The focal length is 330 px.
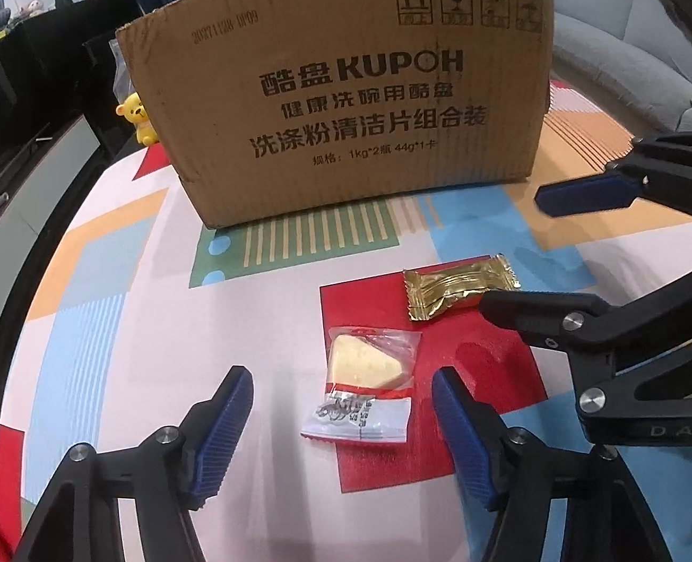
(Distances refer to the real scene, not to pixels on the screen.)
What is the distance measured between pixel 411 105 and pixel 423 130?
0.71 inches

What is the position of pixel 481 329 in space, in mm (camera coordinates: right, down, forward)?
(65, 23, 147)

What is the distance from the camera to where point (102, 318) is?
0.19 meters

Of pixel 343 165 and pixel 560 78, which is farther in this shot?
pixel 560 78

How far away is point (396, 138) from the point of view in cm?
17.1

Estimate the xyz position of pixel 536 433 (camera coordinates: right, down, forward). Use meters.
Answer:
(0.083, 0.066, 0.113)

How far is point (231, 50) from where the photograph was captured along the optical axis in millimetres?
120

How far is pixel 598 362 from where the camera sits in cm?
6.6

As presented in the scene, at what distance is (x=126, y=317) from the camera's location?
0.619ft

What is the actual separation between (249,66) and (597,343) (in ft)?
0.58

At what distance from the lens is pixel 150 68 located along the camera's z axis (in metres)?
0.12

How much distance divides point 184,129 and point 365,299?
5.36 inches

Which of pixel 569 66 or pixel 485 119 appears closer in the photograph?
pixel 485 119

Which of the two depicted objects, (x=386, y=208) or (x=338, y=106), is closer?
(x=338, y=106)

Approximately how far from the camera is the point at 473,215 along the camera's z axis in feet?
0.63

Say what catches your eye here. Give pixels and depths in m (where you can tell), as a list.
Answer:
- cardboard box [345,102]: 0.151 m
- clear-wrapped snack [366,383]

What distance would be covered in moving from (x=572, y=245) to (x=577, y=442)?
11.9cm

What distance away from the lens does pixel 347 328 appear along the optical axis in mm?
156
